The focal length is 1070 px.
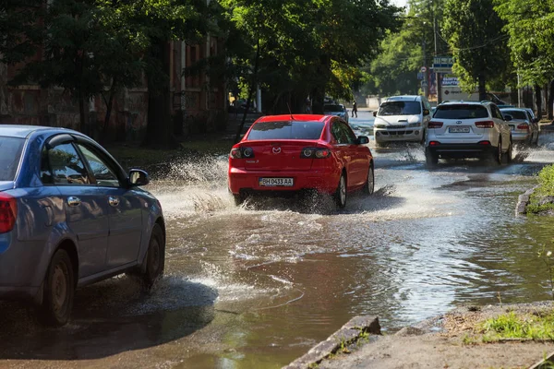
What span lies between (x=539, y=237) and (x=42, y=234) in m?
6.74

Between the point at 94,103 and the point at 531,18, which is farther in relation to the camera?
the point at 94,103

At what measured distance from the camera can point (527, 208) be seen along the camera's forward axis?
14531 mm

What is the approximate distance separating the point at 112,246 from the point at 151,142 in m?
25.3

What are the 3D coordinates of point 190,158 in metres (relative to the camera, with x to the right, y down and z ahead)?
(-2.47, -0.75, 30.59)

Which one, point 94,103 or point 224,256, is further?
point 94,103

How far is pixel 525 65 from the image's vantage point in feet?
121

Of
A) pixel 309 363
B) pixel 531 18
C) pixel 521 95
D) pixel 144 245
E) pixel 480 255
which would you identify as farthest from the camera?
pixel 521 95

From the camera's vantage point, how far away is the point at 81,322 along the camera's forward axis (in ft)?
24.6

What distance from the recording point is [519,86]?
48750 mm

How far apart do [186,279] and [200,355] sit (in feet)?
9.96

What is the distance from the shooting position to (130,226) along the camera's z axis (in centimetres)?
839

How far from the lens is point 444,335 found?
6367 mm

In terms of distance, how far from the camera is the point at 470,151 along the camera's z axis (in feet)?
84.8

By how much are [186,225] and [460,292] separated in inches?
231

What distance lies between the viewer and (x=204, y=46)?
2004 inches

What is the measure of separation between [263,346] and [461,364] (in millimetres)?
1585

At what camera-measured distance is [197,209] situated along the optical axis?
1565cm

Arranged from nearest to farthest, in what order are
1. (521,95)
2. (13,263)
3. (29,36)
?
(13,263) → (29,36) → (521,95)

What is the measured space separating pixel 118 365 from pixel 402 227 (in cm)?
749

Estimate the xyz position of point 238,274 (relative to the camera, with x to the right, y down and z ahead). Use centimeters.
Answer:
(-35, 81, 964)

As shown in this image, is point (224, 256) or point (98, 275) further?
point (224, 256)

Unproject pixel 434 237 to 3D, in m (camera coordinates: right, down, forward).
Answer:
(1.79, 0.60, 12.14)
